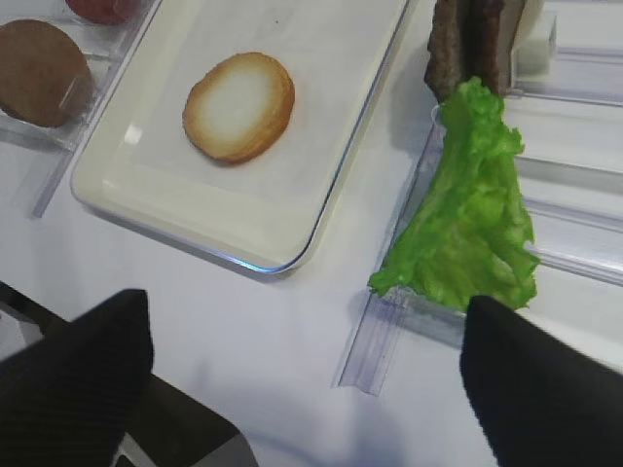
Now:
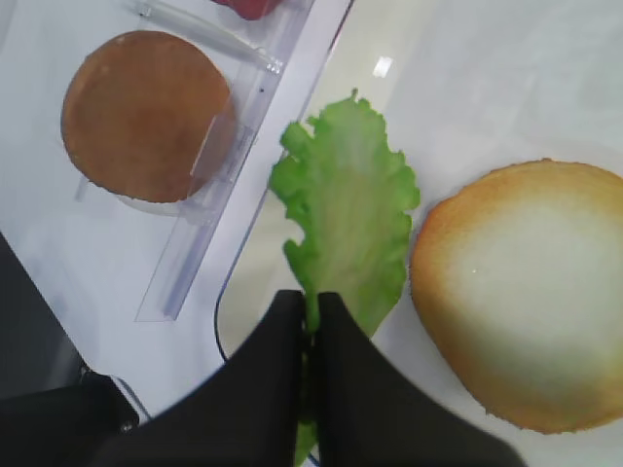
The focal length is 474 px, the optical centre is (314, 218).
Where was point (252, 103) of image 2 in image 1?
[104, 77]
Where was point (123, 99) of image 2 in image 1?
[20, 51]
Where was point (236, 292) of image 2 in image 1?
[86, 165]
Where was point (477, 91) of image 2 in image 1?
[217, 44]
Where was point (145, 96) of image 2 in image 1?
[34, 53]
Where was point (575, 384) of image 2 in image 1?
[245, 130]
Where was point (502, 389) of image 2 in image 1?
[219, 146]
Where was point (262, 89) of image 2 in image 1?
[110, 69]
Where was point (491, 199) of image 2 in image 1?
[216, 75]
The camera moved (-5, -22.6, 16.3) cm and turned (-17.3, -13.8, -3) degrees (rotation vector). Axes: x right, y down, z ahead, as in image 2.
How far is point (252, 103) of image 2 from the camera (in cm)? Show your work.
In image 1: (104, 77)
Lens distortion: small
With the camera's turn undone = (104, 77) rotated by (17.3, 13.8, 3) degrees = (222, -91)
Disparity in y = -91 - 103 = -194 px
Pixels from centre = -91 - 218 = -309 px
Depth = (focal length * move down - pixels from centre * move ahead) / disparity = (474 * (-22.6) - (-309) * 16.3) / (-194) = (-10712.4 - (-5036.7)) / (-194) = -5675.7 / (-194) = 29.3 cm
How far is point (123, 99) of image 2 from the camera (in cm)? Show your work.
In image 1: (20, 51)
Lens distortion: small
With the camera's turn undone = (20, 51) rotated by (17.3, 13.8, 3) degrees = (140, -116)
Disparity in y = -116 - 99 = -215 px
Pixels from centre = -116 - 218 = -334 px
Depth = (focal length * move down - pixels from centre * move ahead) / disparity = (474 * (-22.6) - (-334) * 16.3) / (-215) = (-10712.4 - (-5444.2)) / (-215) = -5268.2 / (-215) = 24.5 cm
